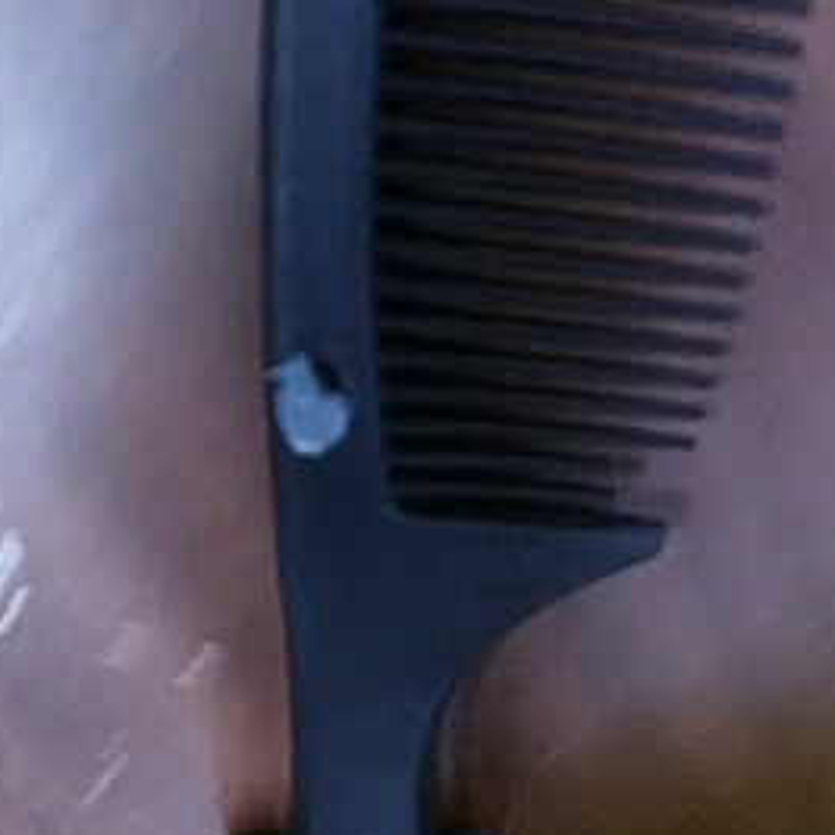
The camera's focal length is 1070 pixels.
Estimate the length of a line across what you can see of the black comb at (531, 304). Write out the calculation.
True size ≈ 2.5 cm
Endpoints: (271, 294), (735, 313)
Size in pixels = √((735 − 271)² + (313 − 294)²) = 464 px
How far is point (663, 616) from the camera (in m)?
0.07
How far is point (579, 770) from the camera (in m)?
0.08
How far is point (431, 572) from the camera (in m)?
0.07
